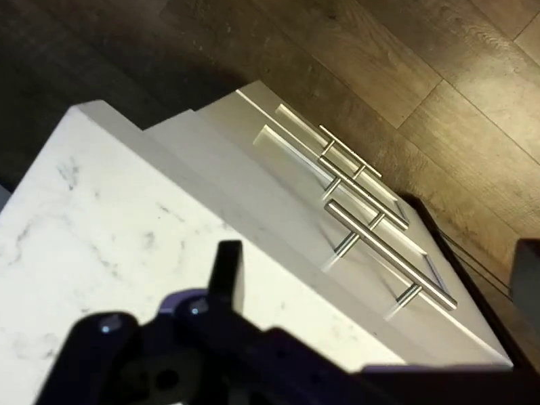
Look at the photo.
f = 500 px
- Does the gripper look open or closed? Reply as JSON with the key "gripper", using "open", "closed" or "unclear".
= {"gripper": "open"}
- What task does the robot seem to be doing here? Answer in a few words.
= Possibly opening or closing a drawer
- How far is the countertop at <122, 240> away from the point at <192, 1> in m?
= 0.941
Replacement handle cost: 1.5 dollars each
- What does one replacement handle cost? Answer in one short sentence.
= One replacement handle costs 1.5 dollars.
- Estimate how far from the lens the point at <363, 30> is. In m, please.
= 1.100
- For this image, determine the depth of the point at <118, 123>. In m, please.
= 0.296
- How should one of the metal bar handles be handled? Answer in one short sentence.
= Grip the bar around its middle and pull it straight out, away from the cabinet front.
